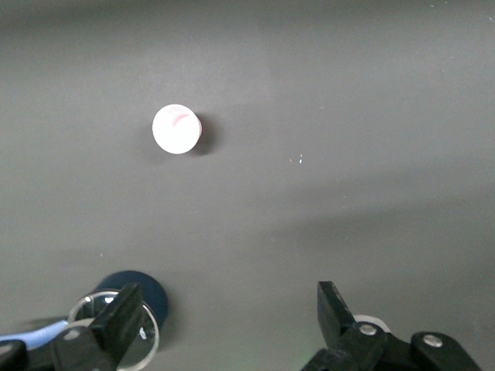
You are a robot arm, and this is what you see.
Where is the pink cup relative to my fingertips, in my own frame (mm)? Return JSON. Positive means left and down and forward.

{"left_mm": 109, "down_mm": -130, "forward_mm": 338}

